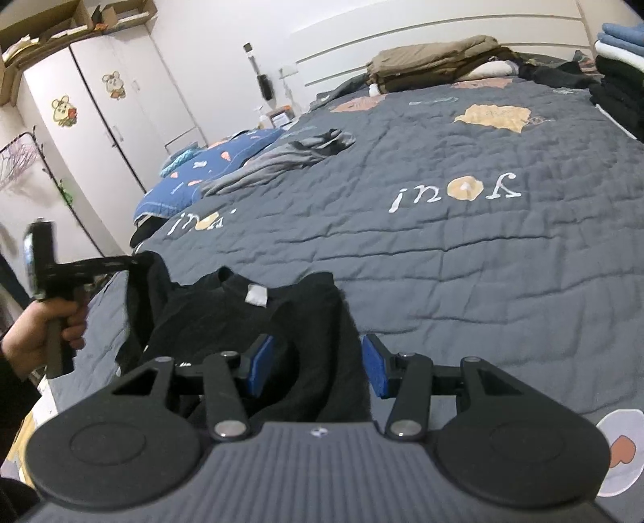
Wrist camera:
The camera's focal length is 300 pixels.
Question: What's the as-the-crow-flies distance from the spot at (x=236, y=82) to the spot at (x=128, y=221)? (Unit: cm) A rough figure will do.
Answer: 125 cm.

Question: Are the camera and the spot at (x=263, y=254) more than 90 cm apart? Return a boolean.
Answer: False

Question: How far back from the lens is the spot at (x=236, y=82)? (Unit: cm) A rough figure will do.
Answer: 181 cm.

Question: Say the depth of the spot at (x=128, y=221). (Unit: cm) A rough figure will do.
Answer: 175 cm.

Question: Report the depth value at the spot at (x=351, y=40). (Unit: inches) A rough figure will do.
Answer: 51 in.

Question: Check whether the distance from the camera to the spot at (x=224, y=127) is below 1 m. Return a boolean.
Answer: False

